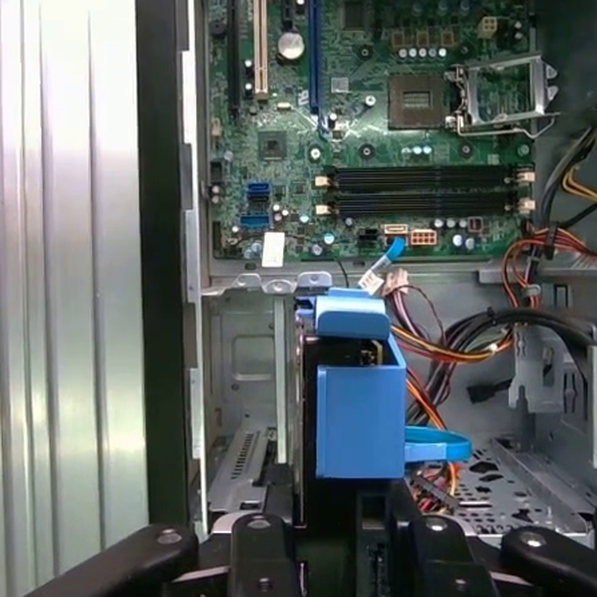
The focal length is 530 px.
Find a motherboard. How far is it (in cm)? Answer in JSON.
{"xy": [359, 135], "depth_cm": 40.4}
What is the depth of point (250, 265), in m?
0.409
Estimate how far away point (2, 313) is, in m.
0.428
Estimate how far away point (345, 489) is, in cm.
12.2
